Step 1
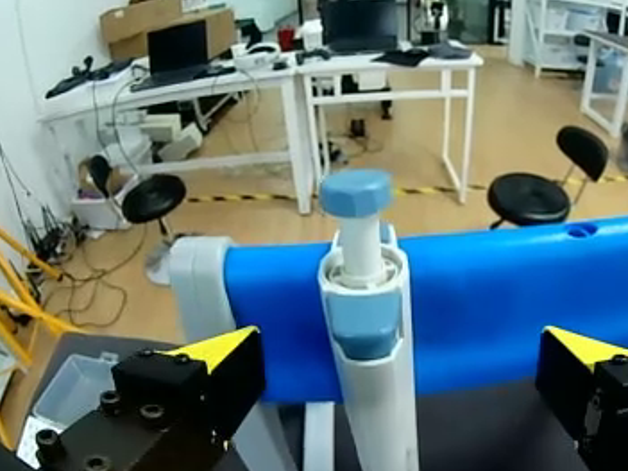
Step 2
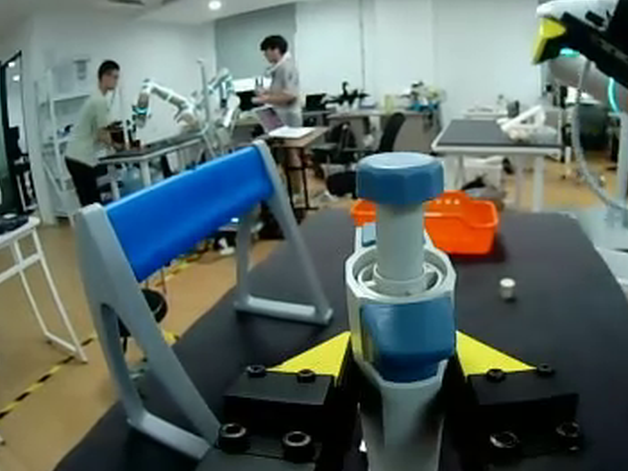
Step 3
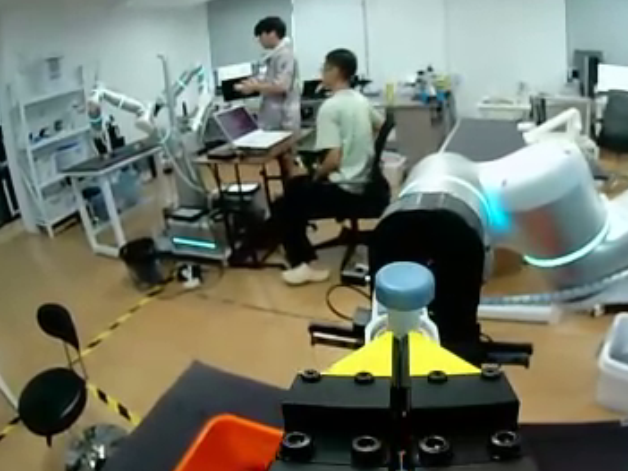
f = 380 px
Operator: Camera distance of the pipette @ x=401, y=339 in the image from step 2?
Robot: I'd estimate 0.3 ft.
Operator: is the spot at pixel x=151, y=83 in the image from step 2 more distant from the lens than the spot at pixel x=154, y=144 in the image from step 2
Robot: no
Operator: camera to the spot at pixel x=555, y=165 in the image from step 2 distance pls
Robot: It's about 13.2 ft away.
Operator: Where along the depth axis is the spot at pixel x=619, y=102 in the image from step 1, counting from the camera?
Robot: Estimated at 6.6 ft.
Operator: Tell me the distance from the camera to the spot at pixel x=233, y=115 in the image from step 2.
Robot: Its depth is about 11.0 ft.
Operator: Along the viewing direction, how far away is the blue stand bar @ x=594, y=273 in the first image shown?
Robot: Maybe 0.4 ft.
